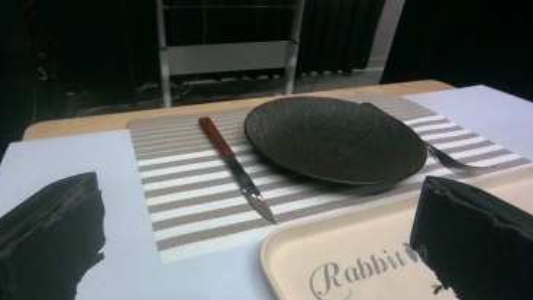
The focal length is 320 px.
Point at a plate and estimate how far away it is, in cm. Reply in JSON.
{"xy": [332, 139], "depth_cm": 39.0}
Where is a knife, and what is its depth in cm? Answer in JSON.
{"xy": [249, 190], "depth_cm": 31.3}
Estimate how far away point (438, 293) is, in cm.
22.4
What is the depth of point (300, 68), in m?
2.397
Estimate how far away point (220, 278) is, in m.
0.231
